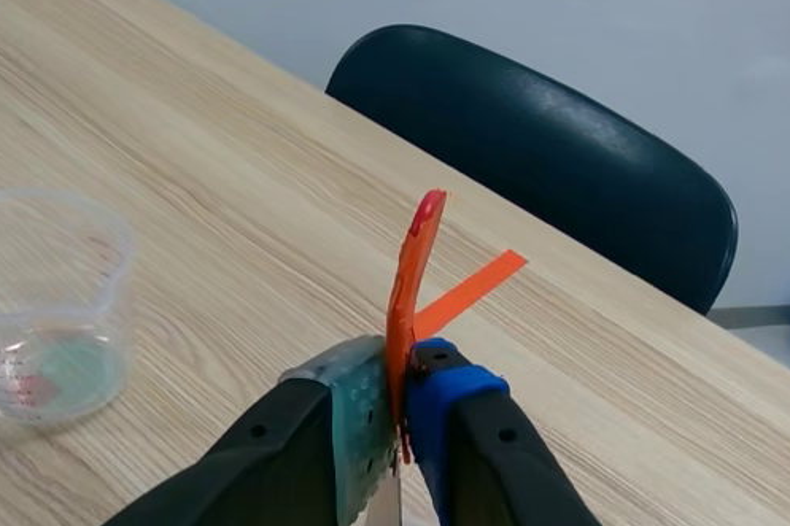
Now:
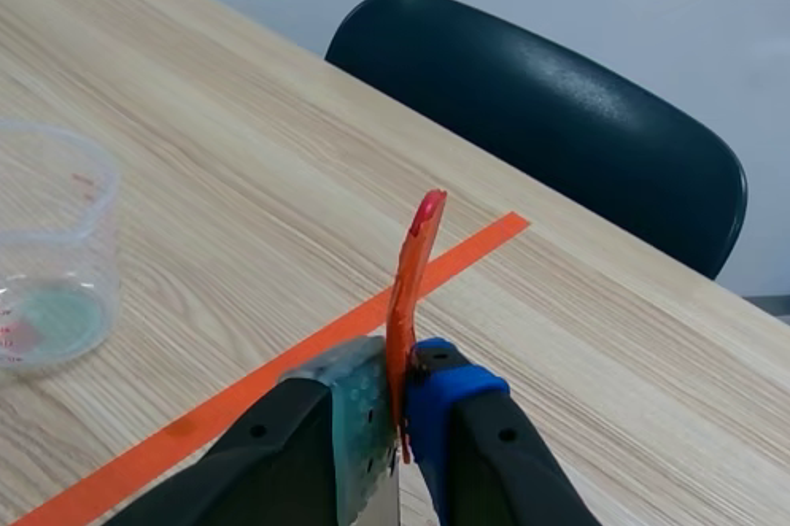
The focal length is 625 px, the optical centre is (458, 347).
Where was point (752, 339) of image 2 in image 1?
[743, 376]
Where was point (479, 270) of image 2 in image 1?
[478, 312]
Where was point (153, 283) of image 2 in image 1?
[164, 332]
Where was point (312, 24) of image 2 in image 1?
[312, 48]
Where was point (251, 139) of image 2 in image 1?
[256, 178]
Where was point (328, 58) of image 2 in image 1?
[328, 91]
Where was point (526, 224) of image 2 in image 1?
[524, 263]
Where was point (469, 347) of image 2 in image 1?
hidden
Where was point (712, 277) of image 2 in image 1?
[705, 312]
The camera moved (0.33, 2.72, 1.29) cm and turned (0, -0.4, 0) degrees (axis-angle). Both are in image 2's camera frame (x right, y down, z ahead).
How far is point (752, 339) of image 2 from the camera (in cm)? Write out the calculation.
In image 1: (743, 376)
Lens distortion: small
With the camera's turn undone = (743, 376) rotated by (0, 0.4, 0) degrees = (748, 376)
Parallax in y = 376 − 339 = 37 px
Pixels from centre = 376 − 347 = 29 px
Depth = (focal length × move down − pixels from centre × move ahead) / parallax = (625 × 2.72 − 29 × 1.29) / 37 = (1700 − 37.41) / 37 = 1662.59 / 37 = 44.9 cm
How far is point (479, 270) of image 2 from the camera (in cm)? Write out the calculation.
In image 1: (478, 312)
Lens distortion: small
With the camera's turn undone = (478, 312) rotated by (0, 0.4, 0) degrees = (482, 312)
Parallax in y = 312 − 270 = 42 px
Pixels from centre = 312 − 347 = -35 px
Depth = (focal length × move down − pixels from centre × move ahead) / parallax = (625 × 2.72 − (-35) × 1.29) / 42 = (1700 − (-45.15)) / 42 = 1745.15 / 42 = 41.6 cm
